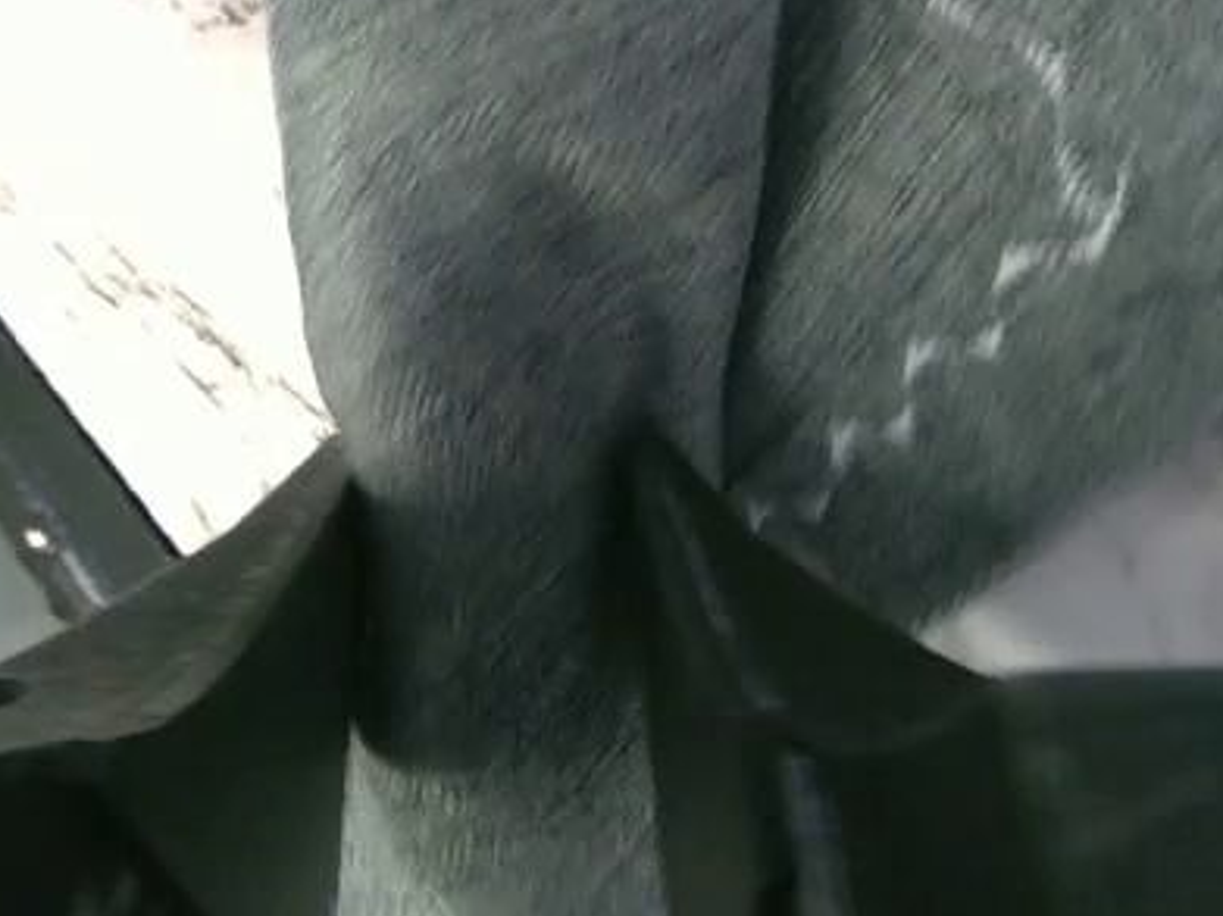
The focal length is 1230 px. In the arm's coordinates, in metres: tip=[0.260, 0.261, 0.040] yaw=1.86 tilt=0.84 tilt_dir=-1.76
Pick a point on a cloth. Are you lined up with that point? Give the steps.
Cloth: pixel (774, 85)
Spot straight below the gripper: (640, 374)
Gap right in the picture: about 0.022 m
Gap up in the picture: about 0.048 m
Picture right, in the arm's axes = (cos(yaw), sin(yaw)) = (cos(1.86), sin(1.86)) = (-0.285, 0.958)
Picture up, in the arm's axes = (-sin(yaw), cos(yaw)) = (-0.958, -0.285)
Move = gap right * picture right + gap up * picture up = 0.022 * (-0.285, 0.958) + 0.048 * (-0.958, -0.285) = (-0.052, 0.007) m
New position = tip + move = (0.260, 0.261) + (-0.052, 0.007) = (0.208, 0.268) m
Distance to move = sqrt((-0.052)^2 + 0.007^2) = 0.052 m
Lined up (within 0.02 m)? 0.052 >= 0.02, so no
